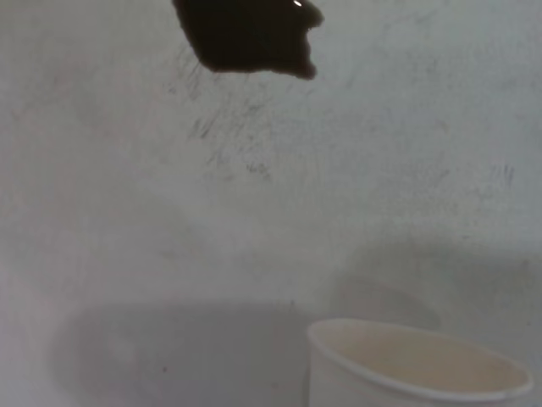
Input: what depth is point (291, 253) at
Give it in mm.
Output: 252 millimeters
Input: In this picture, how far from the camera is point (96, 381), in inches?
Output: 10.0 inches
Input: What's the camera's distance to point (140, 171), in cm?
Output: 26.2 centimeters
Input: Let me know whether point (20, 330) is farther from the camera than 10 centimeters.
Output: Yes
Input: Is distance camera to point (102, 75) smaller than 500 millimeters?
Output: Yes
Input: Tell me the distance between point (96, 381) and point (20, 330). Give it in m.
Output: 0.046 meters
